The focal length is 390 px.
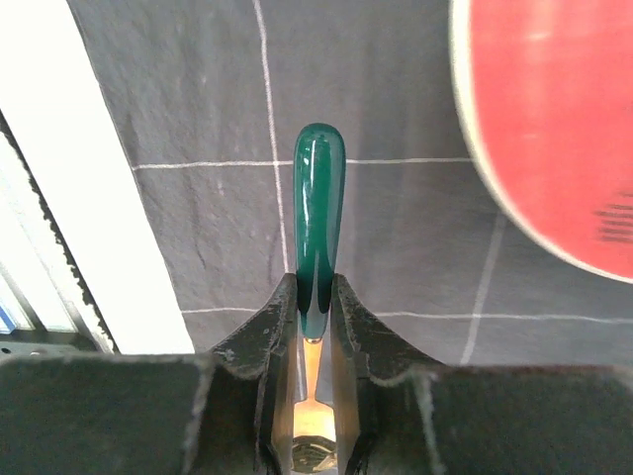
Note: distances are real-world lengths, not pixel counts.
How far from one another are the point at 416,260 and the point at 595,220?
73mm

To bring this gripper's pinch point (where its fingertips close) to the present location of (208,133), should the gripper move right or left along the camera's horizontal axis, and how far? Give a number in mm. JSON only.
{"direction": "left", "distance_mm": 44}

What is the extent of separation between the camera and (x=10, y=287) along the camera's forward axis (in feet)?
0.738

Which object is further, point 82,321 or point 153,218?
point 82,321

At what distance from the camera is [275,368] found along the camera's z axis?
64mm

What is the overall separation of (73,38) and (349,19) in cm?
10.3

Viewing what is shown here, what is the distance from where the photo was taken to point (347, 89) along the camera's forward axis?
14.4 centimetres

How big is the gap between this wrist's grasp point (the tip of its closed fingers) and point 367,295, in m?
0.060

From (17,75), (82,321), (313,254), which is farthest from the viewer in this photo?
(82,321)

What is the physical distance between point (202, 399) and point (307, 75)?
133mm

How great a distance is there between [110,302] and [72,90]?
121 millimetres

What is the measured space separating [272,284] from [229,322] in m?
0.041

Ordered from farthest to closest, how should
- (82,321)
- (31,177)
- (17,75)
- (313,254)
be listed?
(82,321) > (31,177) > (17,75) > (313,254)

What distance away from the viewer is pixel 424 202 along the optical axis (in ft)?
0.549

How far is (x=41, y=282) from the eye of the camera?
220 millimetres

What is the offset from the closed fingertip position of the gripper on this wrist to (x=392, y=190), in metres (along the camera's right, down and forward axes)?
(0.033, -0.037, 0.016)

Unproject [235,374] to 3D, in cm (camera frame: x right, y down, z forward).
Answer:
(-0.9, 1.4, 4.0)

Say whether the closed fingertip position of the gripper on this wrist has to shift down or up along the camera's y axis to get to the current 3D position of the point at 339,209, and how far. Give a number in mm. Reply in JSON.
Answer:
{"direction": "up", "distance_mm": 26}

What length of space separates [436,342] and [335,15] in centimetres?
17.0

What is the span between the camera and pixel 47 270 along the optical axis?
21.5cm

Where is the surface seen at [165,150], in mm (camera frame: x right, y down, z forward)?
(-66, -37, 165)

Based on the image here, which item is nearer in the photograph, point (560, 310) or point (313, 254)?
point (313, 254)

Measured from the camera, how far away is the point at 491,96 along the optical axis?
0.395ft

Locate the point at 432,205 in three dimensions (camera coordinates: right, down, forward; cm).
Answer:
(4.9, -1.4, 16.8)

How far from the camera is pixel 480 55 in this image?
11.4 centimetres

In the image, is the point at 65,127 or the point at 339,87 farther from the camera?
the point at 65,127

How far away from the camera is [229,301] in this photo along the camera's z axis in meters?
0.213
